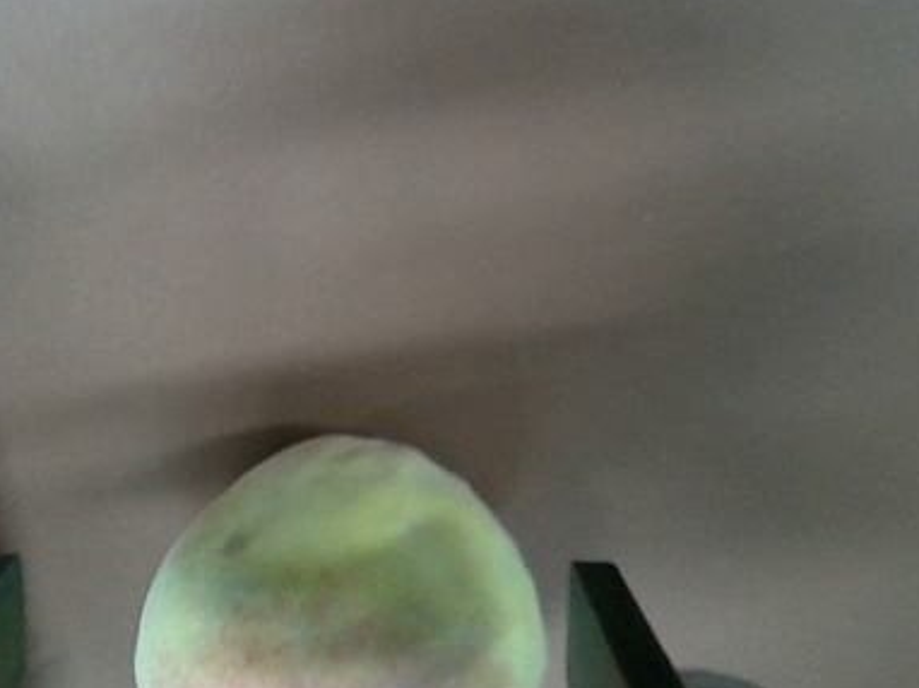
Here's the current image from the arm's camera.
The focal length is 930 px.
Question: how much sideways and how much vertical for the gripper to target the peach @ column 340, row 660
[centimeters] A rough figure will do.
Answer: right: 1; down: 1

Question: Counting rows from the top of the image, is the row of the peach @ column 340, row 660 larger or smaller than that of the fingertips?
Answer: larger

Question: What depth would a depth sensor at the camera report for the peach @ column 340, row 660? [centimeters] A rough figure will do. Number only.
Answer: 16

